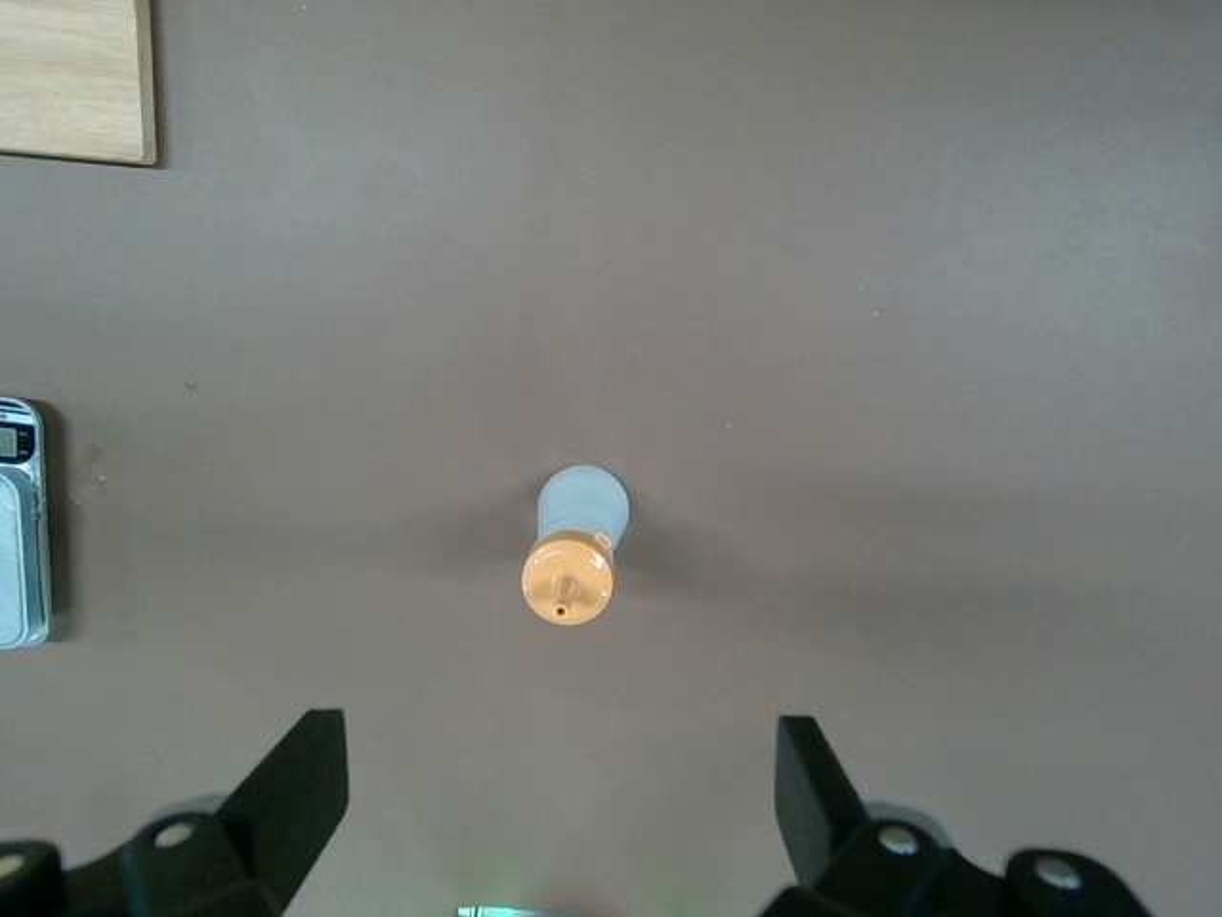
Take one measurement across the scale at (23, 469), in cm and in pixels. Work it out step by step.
Actual span ≈ 19.3 cm
Edge pixels: (24, 404), (24, 646)
Span in the image = 646 - 404 = 242 px
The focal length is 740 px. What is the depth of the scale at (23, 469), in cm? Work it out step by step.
Depth = focal length × actual span / span in the image = 740 × 19.3 / 242 = 59.0 cm
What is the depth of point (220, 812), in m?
0.12
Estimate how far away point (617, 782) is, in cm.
63.6
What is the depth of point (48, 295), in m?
0.55
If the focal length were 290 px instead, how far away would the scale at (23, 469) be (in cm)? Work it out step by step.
Depth = focal length × actual span / span in the image = 290 × 19.3 / 242 = 23.1 cm
